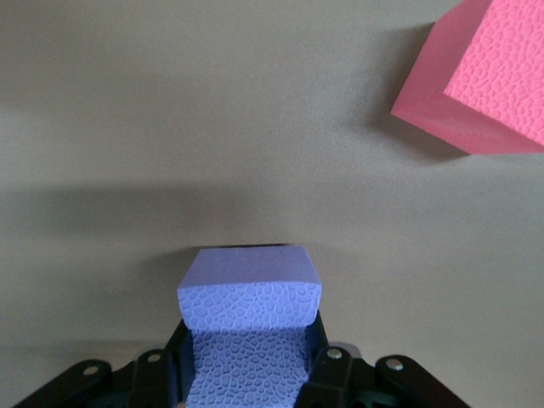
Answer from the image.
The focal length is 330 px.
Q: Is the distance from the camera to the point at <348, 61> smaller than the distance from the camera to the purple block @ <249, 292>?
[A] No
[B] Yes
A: [A]
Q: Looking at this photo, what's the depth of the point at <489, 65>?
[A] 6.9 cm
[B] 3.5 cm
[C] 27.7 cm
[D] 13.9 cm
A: [D]
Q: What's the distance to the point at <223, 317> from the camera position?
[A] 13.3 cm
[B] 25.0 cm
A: [A]
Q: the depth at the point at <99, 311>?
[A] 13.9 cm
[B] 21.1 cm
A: [B]
